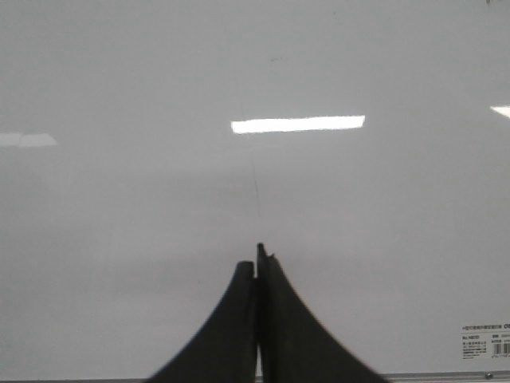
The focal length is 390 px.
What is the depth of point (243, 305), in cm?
8.7
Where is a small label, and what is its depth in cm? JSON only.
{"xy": [484, 339], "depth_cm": 29.9}
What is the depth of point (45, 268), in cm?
31.5
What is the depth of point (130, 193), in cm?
30.6
